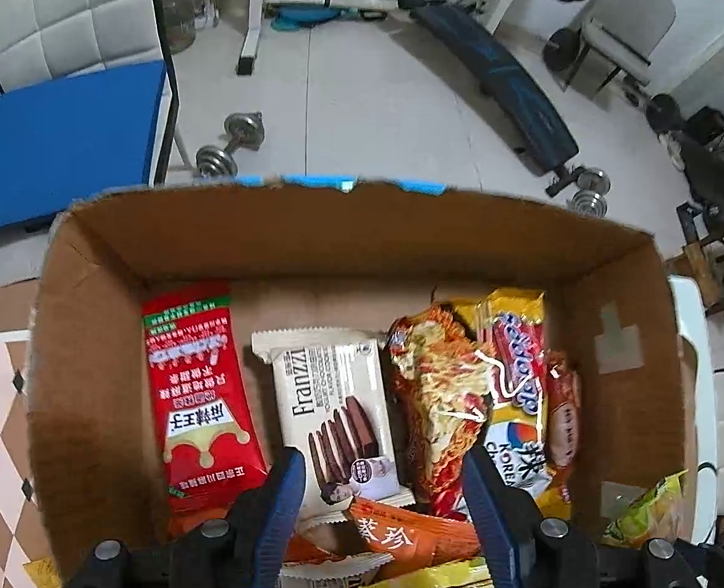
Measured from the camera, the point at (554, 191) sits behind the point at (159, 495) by 1.096 m.
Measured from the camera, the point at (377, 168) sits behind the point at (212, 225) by 1.013 m.
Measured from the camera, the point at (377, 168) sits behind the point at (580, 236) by 0.986 m.
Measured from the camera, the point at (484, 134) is 1.329 m away.
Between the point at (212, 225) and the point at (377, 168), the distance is 1.087 m.
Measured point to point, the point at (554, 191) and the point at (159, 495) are 1.487 m apart.
